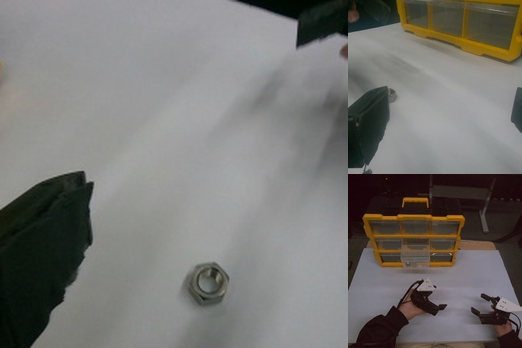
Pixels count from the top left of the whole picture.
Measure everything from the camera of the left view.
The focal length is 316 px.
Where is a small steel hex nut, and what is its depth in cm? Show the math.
Pixel: (208, 281)
Opposite edges: (186, 284), (228, 284)
Size in pixels = 228 - 186 = 42 px
Actual size ≈ 2.4 cm
Depth = focal length * actual size / size in pixels = 316 * 2.4 / 42 = 18.1 cm
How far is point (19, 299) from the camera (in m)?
0.06
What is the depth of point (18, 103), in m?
0.26
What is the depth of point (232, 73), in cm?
32.4
